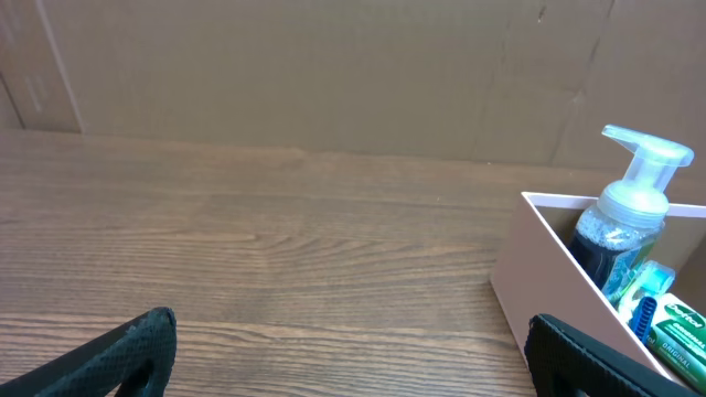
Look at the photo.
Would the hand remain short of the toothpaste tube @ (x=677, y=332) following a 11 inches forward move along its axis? No
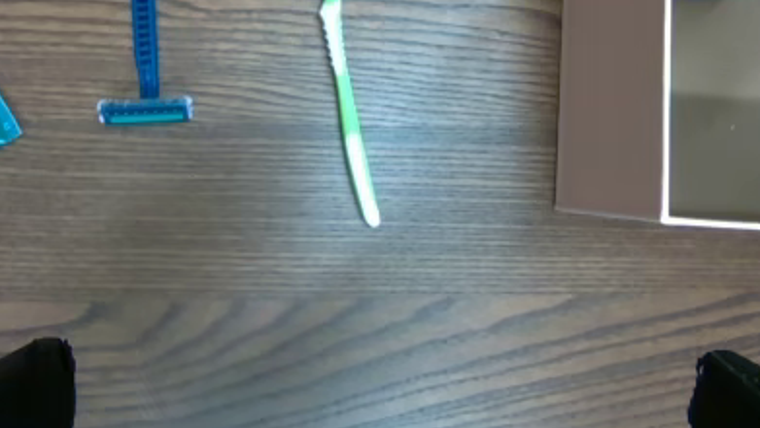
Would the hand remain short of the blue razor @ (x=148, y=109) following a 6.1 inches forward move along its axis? Yes
